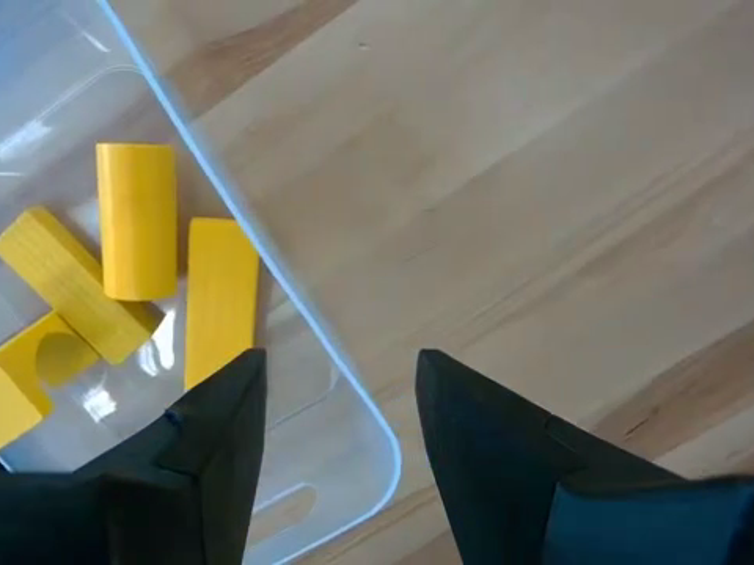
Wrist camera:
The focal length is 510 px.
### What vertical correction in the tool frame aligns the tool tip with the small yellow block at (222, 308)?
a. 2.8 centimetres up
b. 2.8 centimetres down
b

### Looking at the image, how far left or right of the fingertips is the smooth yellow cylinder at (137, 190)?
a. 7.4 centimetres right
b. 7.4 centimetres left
b

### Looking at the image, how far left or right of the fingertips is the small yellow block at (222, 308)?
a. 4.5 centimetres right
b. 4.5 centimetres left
b

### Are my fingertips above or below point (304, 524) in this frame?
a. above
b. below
a

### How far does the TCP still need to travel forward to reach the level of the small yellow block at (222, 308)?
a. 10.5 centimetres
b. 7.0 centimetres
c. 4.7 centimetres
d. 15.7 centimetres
a

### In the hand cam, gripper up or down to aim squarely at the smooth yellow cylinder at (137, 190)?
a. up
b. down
a

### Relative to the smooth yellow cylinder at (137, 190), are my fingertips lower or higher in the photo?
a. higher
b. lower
b

